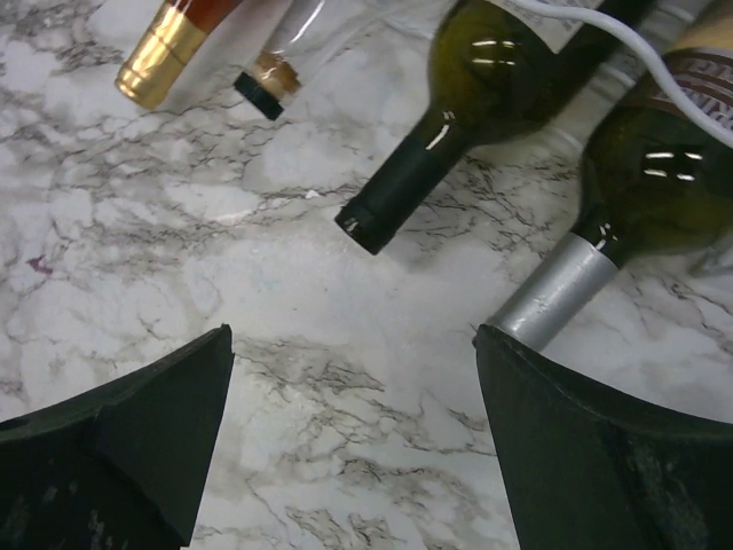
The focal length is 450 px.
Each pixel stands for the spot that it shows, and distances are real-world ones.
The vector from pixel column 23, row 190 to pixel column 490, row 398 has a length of 0.401 m.
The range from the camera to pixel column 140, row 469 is 0.091 m.
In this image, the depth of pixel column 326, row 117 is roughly 0.291 m.
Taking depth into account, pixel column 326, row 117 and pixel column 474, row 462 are 0.229 m apart.
